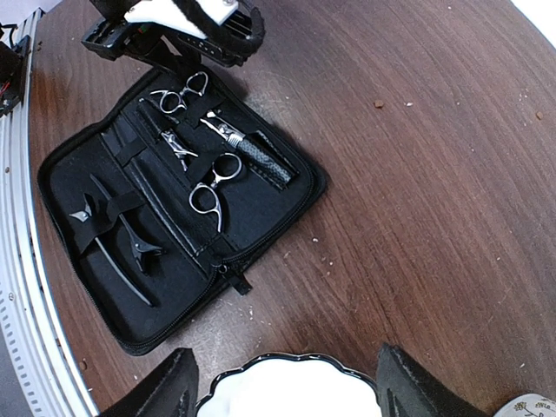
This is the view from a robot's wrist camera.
How much lateral travel brings the tool tip in line with the case at (118,177)?
Left by 155 millimetres.

How much lateral travel brings the tool tip in line with the white scalloped bowl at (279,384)?
Left by 4 millimetres.

How far ahead of the fingertips, along the approach axis, is the case at (118,177)?
173 millimetres.

How far ahead, along the approach direction, is the white scalloped bowl from the gripper fingers?
50 millimetres.

